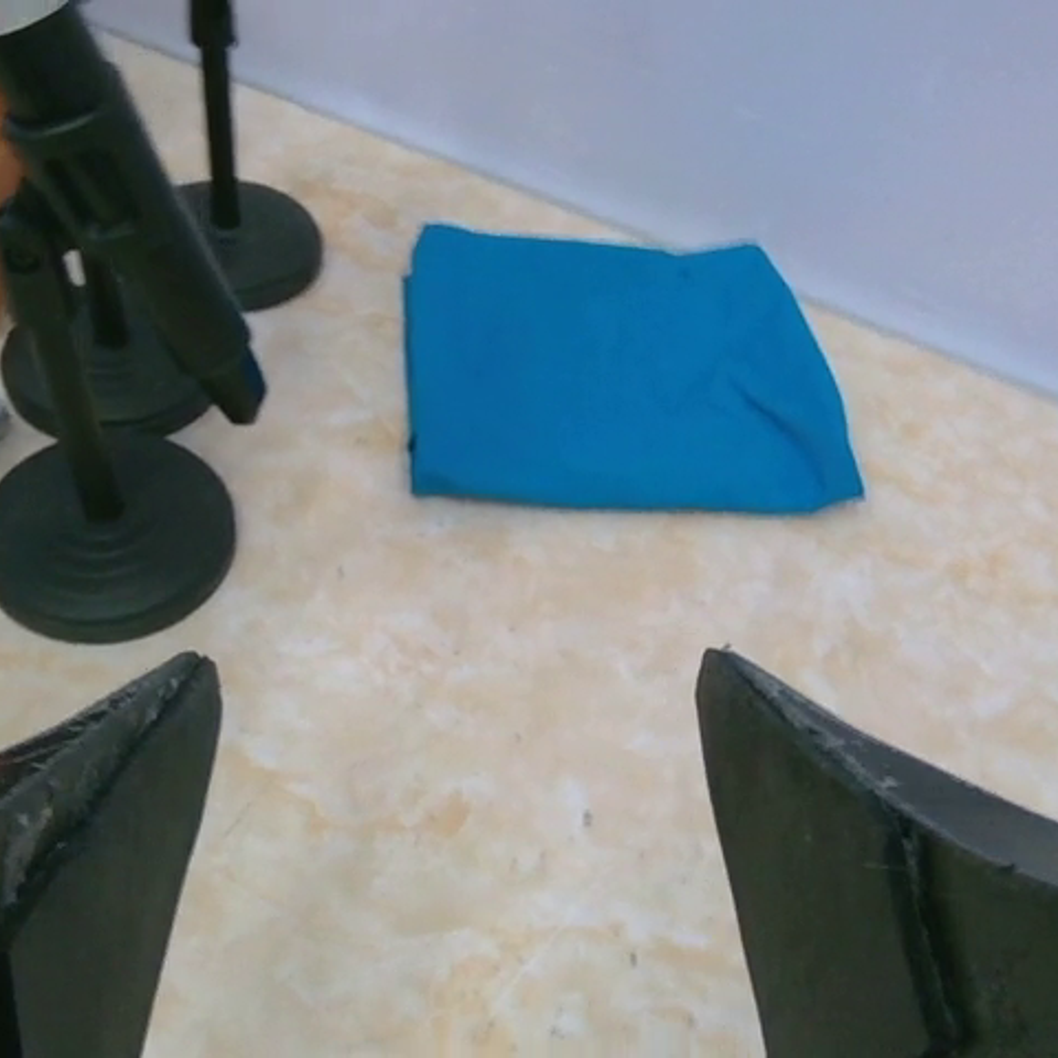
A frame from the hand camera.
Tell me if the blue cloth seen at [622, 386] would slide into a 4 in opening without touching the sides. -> no
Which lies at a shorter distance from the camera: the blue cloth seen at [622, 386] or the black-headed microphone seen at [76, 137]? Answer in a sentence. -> Weighing the blue cloth seen at [622, 386] against the black-headed microphone seen at [76, 137] for camera distance, the nearer is the black-headed microphone.
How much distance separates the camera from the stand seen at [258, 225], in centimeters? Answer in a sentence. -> The stand seen at [258, 225] has a depth from the camera of 56.4 cm.
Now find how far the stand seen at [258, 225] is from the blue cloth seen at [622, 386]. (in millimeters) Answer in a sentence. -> The distance from the blue cloth seen at [622, 386] to the stand seen at [258, 225] is 237 mm.
